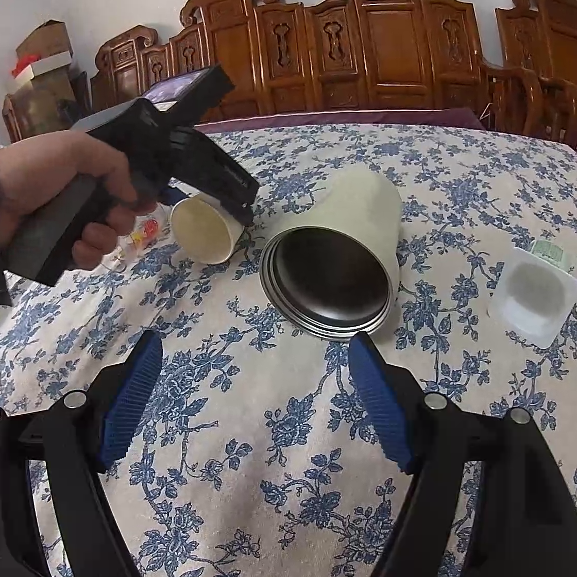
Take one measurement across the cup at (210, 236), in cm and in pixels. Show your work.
True span ≈ 7.0 cm
Edges: (177, 203), (230, 256)
Apparent span = sqrt((230 - 177)^2 + (256 - 203)^2) = 75 px
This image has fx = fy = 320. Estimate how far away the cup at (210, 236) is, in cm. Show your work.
Distance = focal length * true span / apparent span = 320 * 7.0 / 75 = 29.9 cm
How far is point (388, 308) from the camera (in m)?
0.181
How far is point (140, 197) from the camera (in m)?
0.206
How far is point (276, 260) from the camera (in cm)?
22.0
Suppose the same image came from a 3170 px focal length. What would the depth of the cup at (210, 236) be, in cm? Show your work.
Distance = focal length * true span / apparent span = 3170 * 7.0 / 75 = 295.9 cm
